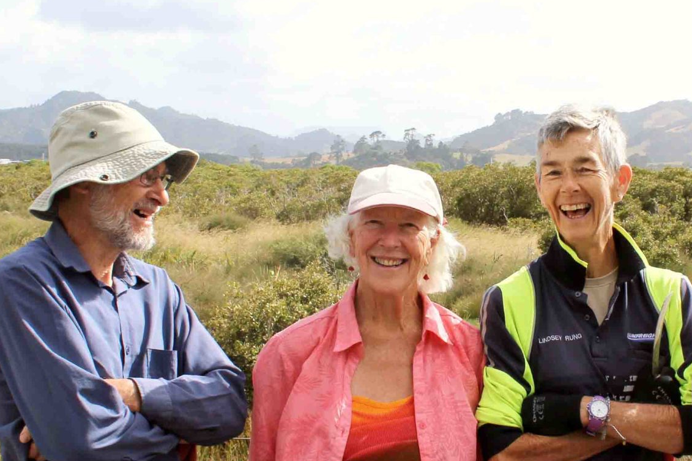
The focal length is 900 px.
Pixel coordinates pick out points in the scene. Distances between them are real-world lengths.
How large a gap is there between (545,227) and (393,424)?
16065 millimetres

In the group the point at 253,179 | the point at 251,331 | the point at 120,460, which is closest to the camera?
the point at 120,460

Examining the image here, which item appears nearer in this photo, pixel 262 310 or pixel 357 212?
pixel 357 212

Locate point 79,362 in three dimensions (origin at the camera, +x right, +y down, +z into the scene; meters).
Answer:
(-0.62, 0.31, 2.24)

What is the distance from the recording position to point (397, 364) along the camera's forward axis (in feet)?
7.90

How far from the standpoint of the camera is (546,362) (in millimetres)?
2225

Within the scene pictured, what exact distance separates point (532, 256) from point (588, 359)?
1251cm

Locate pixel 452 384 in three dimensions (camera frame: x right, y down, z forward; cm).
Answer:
(28, 40, 233)

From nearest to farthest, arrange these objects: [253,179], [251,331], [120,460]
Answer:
1. [120,460]
2. [251,331]
3. [253,179]

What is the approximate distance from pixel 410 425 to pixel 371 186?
2.08 feet

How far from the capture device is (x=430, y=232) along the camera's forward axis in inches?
95.3

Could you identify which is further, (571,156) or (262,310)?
(262,310)

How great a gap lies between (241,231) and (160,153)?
59.7ft

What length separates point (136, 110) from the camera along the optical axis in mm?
2779

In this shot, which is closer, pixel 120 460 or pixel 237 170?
pixel 120 460

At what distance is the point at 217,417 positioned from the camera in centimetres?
234

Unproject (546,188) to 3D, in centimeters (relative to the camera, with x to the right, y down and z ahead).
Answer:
(53, -11, 233)

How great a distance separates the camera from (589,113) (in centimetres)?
234

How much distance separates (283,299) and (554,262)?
560cm

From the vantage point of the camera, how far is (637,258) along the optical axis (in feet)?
7.59

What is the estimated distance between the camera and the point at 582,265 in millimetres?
2298

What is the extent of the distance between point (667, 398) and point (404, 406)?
0.67 metres

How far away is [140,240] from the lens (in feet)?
8.09
